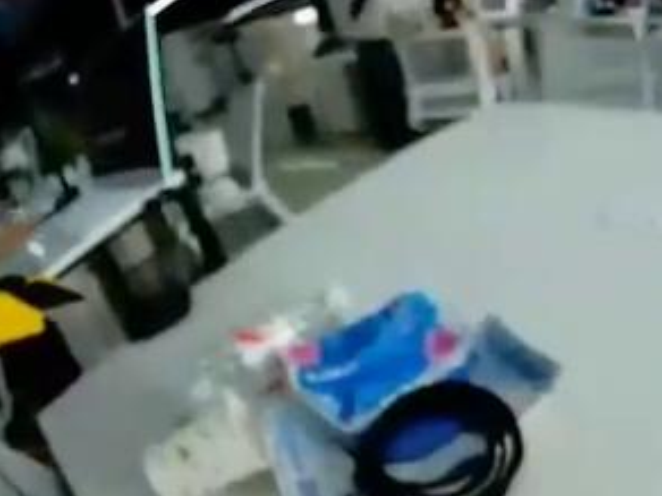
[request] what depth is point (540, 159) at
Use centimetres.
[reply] Roughly 72.1 cm from the viewpoint.
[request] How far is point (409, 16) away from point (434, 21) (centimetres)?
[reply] approx 72.0 cm
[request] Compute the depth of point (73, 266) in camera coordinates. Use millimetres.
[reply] That's 527 mm.
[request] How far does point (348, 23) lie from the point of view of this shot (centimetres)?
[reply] Maybe 383.7 cm.
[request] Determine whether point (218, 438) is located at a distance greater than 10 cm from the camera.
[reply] yes
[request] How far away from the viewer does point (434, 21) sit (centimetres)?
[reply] 264.9 cm.
